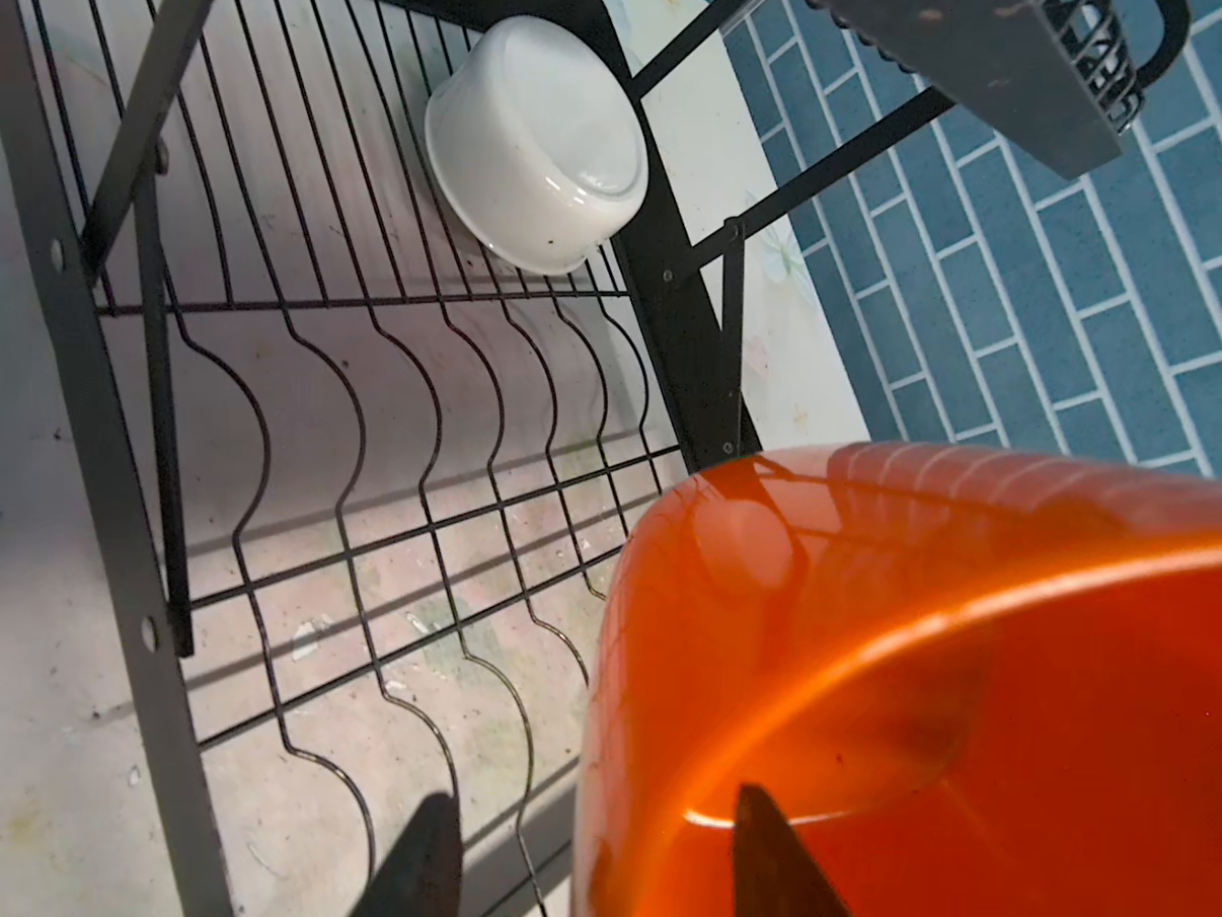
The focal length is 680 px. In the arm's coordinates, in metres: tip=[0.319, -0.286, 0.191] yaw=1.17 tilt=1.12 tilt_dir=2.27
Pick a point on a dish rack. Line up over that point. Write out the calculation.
Dish rack: at (383, 433)
Where the gripper would land: (202, 786)
Offset right in the image ≈ 0.037 m
Offset up in the image ≈ 0.120 m
Image right, in the arm's axes = (cos(yaw), sin(yaw)) = (cos(1.17), sin(1.17)) = (0.390, 0.921)
Image up, in the arm's axes = (-sin(yaw), cos(yaw)) = (-0.921, 0.390)
Move = offset right × image right + offset up × image up = 0.037 × (0.390, 0.921) + 0.120 × (-0.921, 0.390) = (-0.096, 0.081) m
Goal = tip + move = (0.319, -0.286) + (-0.096, 0.081) = (0.223, -0.205) m
Distance to move = √((-0.096)² + 0.081²) = 0.126 m
Lined up already (within 0.02 m)? 0.126 ≥ 0.02, so no
